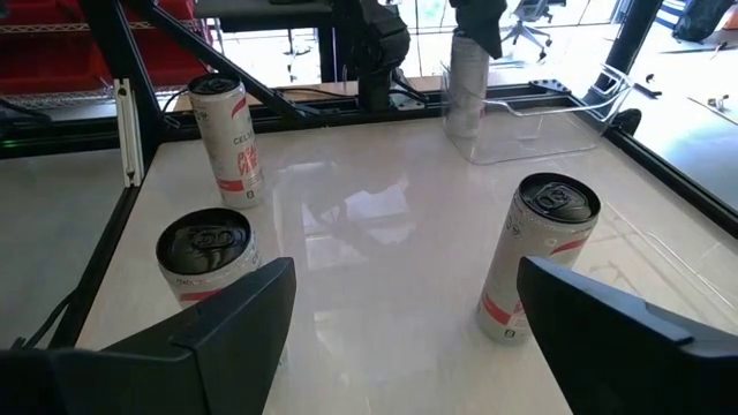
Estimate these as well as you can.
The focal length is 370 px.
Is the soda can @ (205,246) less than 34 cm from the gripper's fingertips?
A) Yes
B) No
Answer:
A
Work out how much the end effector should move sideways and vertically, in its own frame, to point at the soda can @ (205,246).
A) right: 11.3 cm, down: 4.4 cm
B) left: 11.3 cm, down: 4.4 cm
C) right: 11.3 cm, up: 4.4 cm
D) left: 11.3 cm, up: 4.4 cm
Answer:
B
